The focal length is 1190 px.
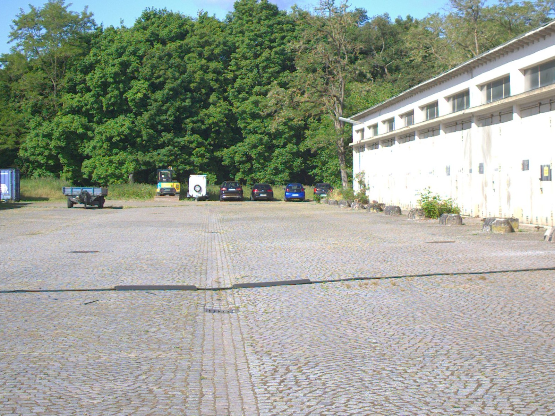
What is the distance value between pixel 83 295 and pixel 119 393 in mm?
7660

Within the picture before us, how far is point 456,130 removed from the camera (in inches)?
1941

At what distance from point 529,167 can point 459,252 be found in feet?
49.9

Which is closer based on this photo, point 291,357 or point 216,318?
point 291,357

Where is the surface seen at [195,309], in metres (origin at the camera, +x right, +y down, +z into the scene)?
(-1.02, 1.26, 14.83)

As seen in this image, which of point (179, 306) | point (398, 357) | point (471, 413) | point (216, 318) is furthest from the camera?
point (179, 306)

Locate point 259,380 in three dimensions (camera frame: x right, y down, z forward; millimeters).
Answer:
(-140, 1352, 9376)

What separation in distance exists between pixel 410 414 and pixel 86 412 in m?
2.18

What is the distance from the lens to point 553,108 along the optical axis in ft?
115

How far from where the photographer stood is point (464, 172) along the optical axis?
1885 inches

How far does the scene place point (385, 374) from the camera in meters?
9.47

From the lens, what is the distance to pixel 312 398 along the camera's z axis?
844 centimetres

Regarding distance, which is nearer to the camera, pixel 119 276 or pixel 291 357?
pixel 291 357

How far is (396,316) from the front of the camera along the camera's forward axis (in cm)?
1336

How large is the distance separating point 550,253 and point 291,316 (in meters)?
9.35

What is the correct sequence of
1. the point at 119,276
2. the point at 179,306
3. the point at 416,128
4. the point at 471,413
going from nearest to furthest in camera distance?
the point at 471,413, the point at 179,306, the point at 119,276, the point at 416,128

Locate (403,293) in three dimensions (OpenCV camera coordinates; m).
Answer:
(1.69, 1.14, 15.95)

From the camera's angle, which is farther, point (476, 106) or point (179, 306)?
point (476, 106)

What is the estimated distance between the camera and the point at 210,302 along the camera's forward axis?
15.9 meters

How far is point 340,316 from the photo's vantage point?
13.7 meters

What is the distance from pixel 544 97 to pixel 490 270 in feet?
59.1

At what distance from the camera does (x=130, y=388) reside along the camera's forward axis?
9.03m

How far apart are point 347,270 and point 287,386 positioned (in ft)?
35.4
